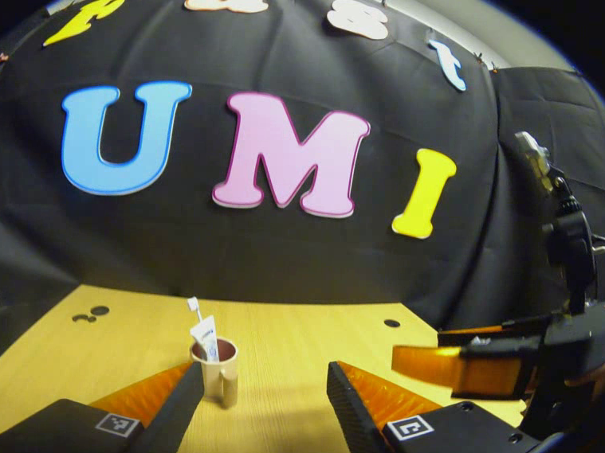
the wooden desktop at column 286, row 344 distance from lens (centimetres)	51.9
point column 358, row 302 depth estimate (centimetres)	77.4
real distance the wooden desktop at column 286, row 344 to point column 366, row 389 (centimetres)	47.0
larger camera distance point column 135, row 352 or point column 366, row 389	point column 135, row 352
range offset point column 204, row 134 behind point column 441, row 411 (centimetres)	44.4
estimated depth of point column 304, row 138 (centimetres)	58.3
viewer distance to point column 225, row 164 (centimetres)	54.4
distance point column 225, row 164 to point column 441, row 411 (centimetres)	58.6
